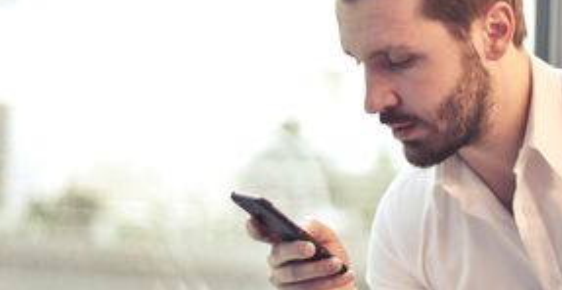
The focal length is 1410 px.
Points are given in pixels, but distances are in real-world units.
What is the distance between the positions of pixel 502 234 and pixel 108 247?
0.58 metres

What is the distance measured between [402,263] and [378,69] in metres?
0.36

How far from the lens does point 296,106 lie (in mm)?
2441

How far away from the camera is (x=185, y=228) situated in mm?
2231

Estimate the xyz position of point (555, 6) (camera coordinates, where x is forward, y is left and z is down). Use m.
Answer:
(3.03, -0.59, -0.30)

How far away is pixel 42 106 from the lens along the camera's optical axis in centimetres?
199

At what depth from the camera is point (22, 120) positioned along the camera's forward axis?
196cm

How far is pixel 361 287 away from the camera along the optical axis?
269 centimetres

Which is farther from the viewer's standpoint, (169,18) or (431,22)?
(169,18)

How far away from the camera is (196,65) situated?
2.25 meters

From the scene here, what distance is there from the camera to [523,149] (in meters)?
1.86

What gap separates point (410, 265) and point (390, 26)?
40 cm

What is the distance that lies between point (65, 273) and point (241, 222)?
16.0 inches

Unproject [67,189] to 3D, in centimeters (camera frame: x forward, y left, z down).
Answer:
(202, 30, 6)

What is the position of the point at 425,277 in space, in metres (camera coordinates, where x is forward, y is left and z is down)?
(1.99, -0.21, 0.19)

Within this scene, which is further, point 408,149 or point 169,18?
point 169,18

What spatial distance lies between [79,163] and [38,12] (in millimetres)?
221

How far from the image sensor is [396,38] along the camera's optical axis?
5.73 feet

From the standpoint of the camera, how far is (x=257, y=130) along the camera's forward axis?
235cm

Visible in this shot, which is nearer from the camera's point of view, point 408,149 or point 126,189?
point 408,149

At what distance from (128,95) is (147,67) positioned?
60 mm
